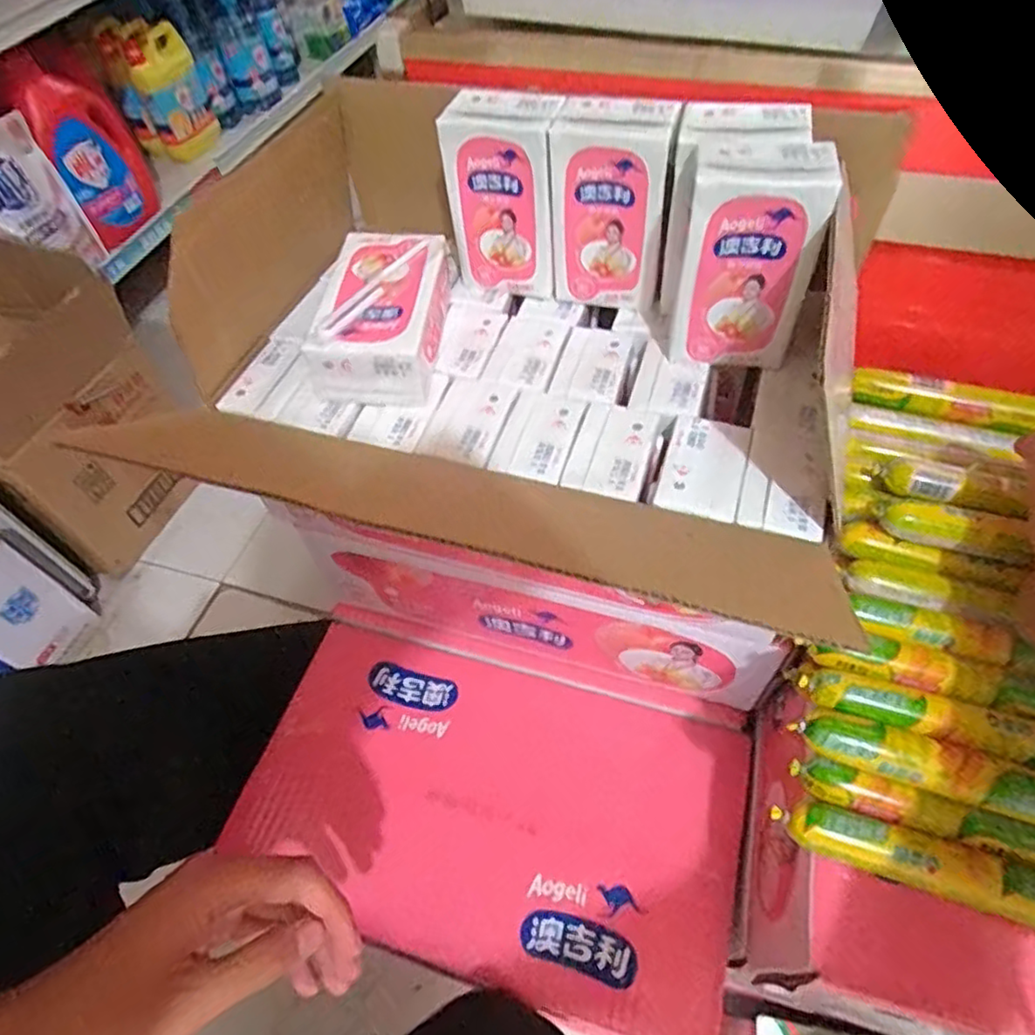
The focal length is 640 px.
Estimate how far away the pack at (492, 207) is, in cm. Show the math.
Opposite edges: (498, 89), (487, 291)
Physical span ≈ 12.6 cm
Span in pixels = √((498 − 487)² + (291 − 89)²) = 202 px
Depth = focal length × physical span ÷ span in pixels = 640 × 12.6 ÷ 202 = 39.9 cm
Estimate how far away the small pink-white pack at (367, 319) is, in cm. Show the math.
Opposite edges: (378, 234), (379, 406)
Physical span ≈ 10.4 cm
Span in pixels = √((379 − 378)² + (406 − 234)²) = 172 px
Depth = focal length × physical span ÷ span in pixels = 640 × 10.4 ÷ 172 = 38.7 cm
